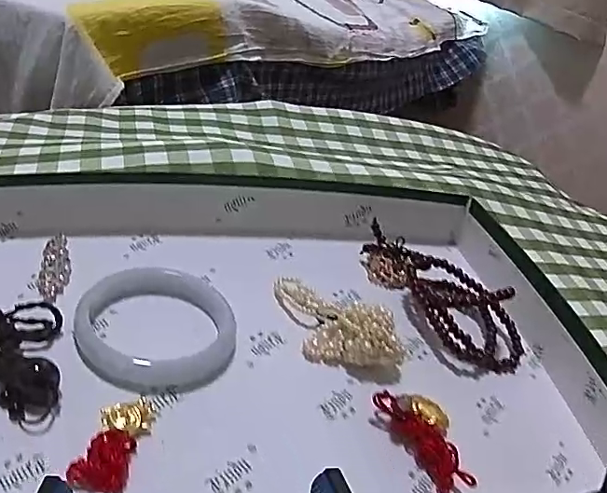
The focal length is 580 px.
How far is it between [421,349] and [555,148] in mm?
1622

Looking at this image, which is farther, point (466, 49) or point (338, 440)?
point (466, 49)

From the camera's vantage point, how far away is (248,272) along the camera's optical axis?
0.956 ft

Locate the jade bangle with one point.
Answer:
[156, 326]

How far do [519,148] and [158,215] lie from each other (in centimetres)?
165.3

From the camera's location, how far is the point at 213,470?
188 mm

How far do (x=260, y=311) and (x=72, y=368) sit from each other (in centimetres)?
9.3

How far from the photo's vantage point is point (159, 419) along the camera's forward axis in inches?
7.89

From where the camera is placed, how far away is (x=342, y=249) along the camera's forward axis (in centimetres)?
33.3

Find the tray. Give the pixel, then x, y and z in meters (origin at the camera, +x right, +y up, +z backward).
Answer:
(279, 421), at (-0.008, -0.067, -0.214)

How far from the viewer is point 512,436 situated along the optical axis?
23.9cm

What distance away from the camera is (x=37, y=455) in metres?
0.172

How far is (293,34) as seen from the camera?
2.665 ft

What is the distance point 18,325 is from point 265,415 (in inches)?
4.32

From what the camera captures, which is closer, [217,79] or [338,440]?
[338,440]

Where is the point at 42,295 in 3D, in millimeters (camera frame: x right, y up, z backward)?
(-117, -20, -239)

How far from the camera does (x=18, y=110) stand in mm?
541

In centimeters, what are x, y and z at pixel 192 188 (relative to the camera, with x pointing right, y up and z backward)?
(-5.8, 3.1, -29.9)

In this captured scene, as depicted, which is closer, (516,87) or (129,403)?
(129,403)
